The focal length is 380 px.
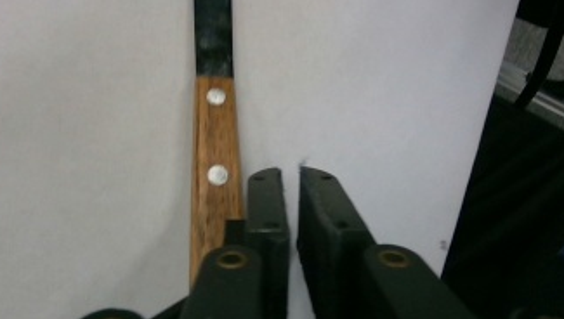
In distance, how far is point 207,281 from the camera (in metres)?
0.060

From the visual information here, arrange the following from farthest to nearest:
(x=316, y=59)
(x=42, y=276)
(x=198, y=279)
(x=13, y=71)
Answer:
(x=316, y=59)
(x=13, y=71)
(x=42, y=276)
(x=198, y=279)

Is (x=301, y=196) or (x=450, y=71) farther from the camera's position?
(x=450, y=71)

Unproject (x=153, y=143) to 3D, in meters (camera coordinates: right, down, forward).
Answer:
(-0.041, -0.005, 0.117)

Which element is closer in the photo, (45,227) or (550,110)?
(45,227)

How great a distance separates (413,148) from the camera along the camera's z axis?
0.462ft

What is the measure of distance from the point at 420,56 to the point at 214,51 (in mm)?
87

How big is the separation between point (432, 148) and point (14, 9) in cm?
15.8

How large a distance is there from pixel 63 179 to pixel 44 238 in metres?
0.018

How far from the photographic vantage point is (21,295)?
3.56 inches

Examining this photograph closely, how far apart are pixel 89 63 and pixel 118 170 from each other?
0.042 metres

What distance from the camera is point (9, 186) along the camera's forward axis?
10.1 centimetres

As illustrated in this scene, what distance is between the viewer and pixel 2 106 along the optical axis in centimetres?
11.1

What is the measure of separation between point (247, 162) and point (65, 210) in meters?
0.054

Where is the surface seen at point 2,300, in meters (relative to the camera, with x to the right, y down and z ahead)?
(-0.071, 0.036, 0.089)

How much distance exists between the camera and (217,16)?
0.141 metres

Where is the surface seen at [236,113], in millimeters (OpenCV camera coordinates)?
(-15, -15, 126)

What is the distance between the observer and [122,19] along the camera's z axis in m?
0.135

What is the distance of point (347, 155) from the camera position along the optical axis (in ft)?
0.435

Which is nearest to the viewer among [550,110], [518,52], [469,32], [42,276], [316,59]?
[42,276]

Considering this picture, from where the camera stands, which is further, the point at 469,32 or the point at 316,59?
the point at 469,32

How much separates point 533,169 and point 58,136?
24.3 centimetres

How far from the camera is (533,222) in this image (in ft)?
0.669
